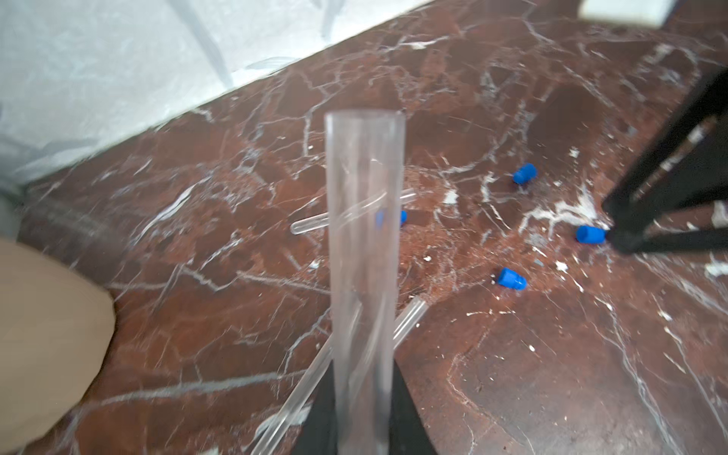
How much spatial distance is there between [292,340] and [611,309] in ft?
0.97

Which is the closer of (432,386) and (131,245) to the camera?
(432,386)

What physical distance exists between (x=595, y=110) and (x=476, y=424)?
0.38m

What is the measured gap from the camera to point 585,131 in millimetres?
317

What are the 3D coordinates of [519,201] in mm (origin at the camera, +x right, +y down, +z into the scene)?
(175, -25, 286)

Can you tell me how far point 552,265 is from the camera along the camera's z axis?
0.25m

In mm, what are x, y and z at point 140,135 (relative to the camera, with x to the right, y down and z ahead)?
(-377, -143, 431)

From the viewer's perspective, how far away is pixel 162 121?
1.447 feet

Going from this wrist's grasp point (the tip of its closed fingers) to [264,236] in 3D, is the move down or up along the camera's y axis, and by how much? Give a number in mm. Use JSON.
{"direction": "up", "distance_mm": 39}

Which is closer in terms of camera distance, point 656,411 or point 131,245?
point 656,411

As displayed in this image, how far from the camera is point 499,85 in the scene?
37.1cm

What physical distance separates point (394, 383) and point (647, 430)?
0.26m

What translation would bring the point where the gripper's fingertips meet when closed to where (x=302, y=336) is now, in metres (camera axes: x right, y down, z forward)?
(-0.060, 0.052, 0.157)

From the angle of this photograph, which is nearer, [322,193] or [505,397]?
[505,397]

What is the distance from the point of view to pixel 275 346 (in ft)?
0.83

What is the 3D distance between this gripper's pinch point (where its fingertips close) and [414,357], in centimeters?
15.6

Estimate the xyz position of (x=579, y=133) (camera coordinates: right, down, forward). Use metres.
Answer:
(0.269, -0.107, 0.316)

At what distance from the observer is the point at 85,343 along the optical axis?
9.62 inches

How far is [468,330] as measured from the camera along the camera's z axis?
0.23 m

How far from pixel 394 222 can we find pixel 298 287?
0.724ft

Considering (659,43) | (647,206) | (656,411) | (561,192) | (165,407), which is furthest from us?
(659,43)

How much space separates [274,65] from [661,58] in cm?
59.2

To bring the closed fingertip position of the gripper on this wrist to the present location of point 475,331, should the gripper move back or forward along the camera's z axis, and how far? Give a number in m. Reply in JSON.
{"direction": "forward", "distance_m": 0.139}

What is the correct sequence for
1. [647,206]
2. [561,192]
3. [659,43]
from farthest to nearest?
[659,43] > [561,192] > [647,206]

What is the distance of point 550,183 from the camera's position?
291 mm

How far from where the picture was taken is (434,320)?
0.795 ft

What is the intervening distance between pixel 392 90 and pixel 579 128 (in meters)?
0.25
